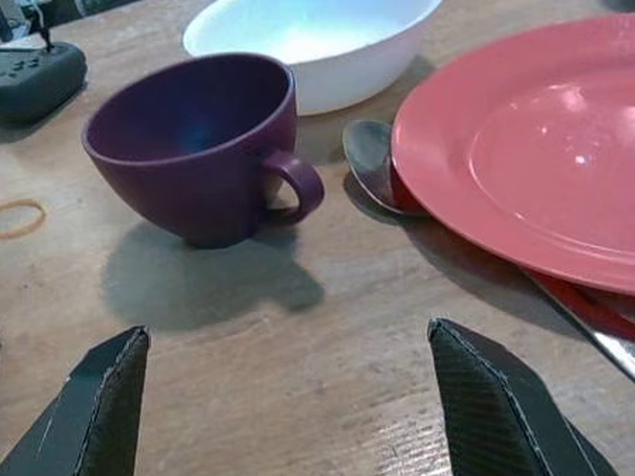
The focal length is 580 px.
Is the purple cup's width bigger than 14 centimetres? Return JSON.
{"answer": false}
From where this photo was taken, how far away is the purple cup? I need it in centimeters. Return JSON.
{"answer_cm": 30.6}
At what distance from the camera does the red plate appear? I need it in centimeters. Return JSON.
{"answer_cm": 26.8}
